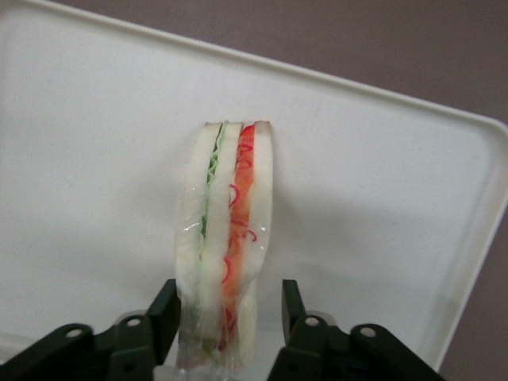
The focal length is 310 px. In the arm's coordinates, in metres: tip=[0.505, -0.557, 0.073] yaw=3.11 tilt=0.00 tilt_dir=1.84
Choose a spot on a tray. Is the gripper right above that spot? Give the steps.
Tray: at (373, 182)
Spot straight below the gripper: (233, 293)
Gap right in the image ≈ 0.098 m
Gap up in the image ≈ 0.049 m
Image right, in the arm's axes = (cos(yaw), sin(yaw)) = (cos(3.11), sin(3.11)) = (-1.000, 0.032)
Image up, in the arm's axes = (-sin(yaw), cos(yaw)) = (-0.032, -1.000)
Move = gap right × image right + gap up × image up = 0.098 × (-1.000, 0.032) + 0.049 × (-0.032, -1.000) = (-0.100, -0.046) m
Target = tip + move = (0.505, -0.557) + (-0.100, -0.046) = (0.405, -0.603) m
Distance to move = √((-0.100)² + (-0.046)²) = 0.110 m
Lined up (within 0.02 m)? 0.110 ≥ 0.02, so no
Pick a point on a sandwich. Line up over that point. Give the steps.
Sandwich: at (226, 230)
Spot straight below the gripper: (233, 293)
Gap right in the image ≈ -0.001 m
Gap up in the image ≈ 0.037 m
Image right, in the arm's axes = (cos(yaw), sin(yaw)) = (cos(3.11), sin(3.11)) = (-1.000, 0.032)
Image up, in the arm's axes = (-sin(yaw), cos(yaw)) = (-0.032, -1.000)
Move = gap right × image right + gap up × image up = -0.001 × (-1.000, 0.032) + 0.037 × (-0.032, -1.000) = (0.000, -0.037) m
Target = tip + move = (0.505, -0.557) + (0.000, -0.037) = (0.505, -0.594) m
Distance to move = √(0.000² + (-0.037)²) = 0.037 m
Already lined up (within 0.02 m)? 0.037 ≥ 0.02, so no
